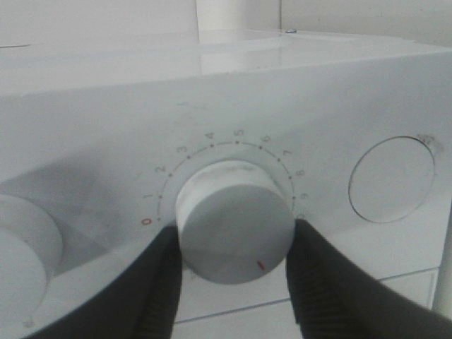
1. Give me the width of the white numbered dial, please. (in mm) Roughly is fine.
approx. 35 millimetres
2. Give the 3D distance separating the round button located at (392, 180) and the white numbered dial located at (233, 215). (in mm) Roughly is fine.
approx. 64 millimetres
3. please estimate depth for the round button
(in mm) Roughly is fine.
approx. 130 millimetres
